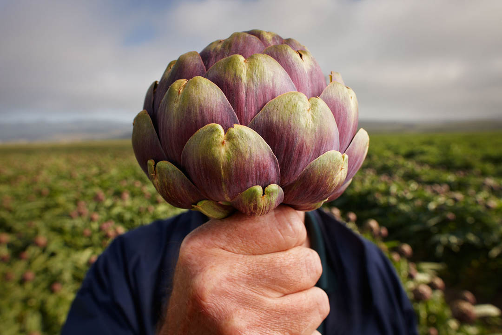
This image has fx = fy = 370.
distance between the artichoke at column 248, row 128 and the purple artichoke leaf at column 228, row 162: 0.021 meters
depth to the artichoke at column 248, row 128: 0.199 meters
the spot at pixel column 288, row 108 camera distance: 0.203 meters
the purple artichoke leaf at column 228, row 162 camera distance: 0.196 meters
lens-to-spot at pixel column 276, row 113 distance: 0.203 meters
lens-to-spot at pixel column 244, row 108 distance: 0.209 meters
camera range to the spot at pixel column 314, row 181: 0.212 meters
